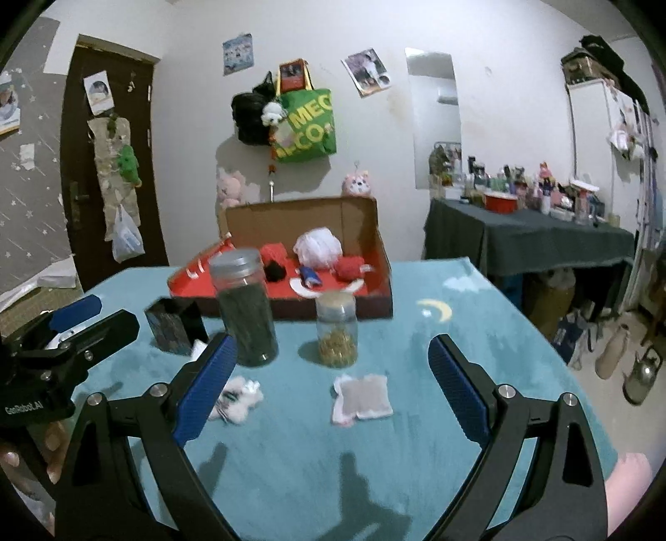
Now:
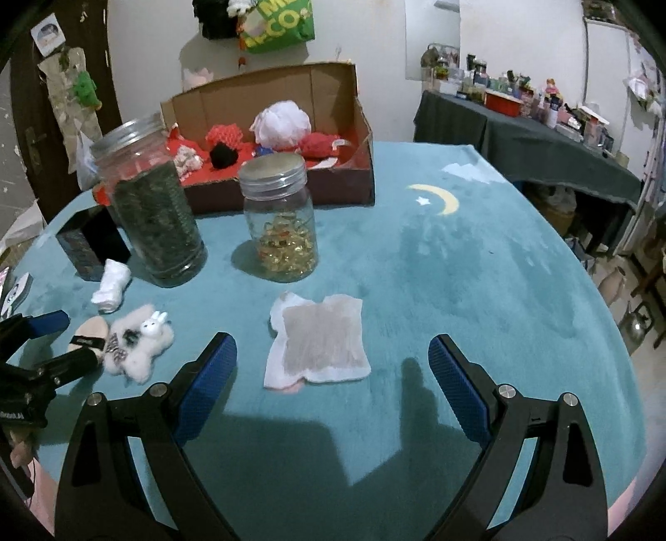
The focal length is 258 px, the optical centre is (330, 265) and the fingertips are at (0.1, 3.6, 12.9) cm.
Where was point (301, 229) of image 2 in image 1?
[350, 336]
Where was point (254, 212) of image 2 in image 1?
[321, 324]
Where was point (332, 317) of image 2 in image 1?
[370, 385]
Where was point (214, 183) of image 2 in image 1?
[283, 300]
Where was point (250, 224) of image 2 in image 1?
[319, 332]
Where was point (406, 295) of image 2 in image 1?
[413, 374]
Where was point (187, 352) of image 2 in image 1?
[274, 407]
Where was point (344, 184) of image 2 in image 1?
[372, 306]
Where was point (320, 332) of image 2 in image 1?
[363, 393]
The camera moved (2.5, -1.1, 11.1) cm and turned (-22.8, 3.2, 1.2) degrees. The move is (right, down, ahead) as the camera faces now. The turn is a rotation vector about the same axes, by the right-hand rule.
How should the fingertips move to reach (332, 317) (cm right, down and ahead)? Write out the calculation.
Same point in image 1: (370, 385)
Lens distortion: too large to triangulate
Estimated depth ≈ 13.9 cm
Right of the camera = (x − centre x) × depth ÷ focal length = (332 − 330) × 13.9 ÷ 258 = 0.1 cm
Down from the camera = (y − centre y) × depth ÷ focal length = (317 − 265) × 13.9 ÷ 258 = 2.8 cm
From the fingertips = (right, down, depth) − fingertips = (0.1, 2.8, 13.9) − (0.1, 3.6, 12.9) = (0.0, -0.8, 1.0) cm
Between the fingers? maybe
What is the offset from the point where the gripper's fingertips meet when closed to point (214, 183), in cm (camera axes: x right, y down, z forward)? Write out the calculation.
Same point in image 1: (283, 300)
Lens distortion: too large to triangulate
Estimated depth ≈ 21.2 cm
Right of the camera ≈ -10.8 cm
Down from the camera ≈ -7.6 cm
From the fingertips = (right, down, depth) − fingertips = (-10.8, -7.6, 21.2) − (0.1, 3.6, 12.9) = (-10.9, -11.2, 8.3) cm
Between the fingers? no
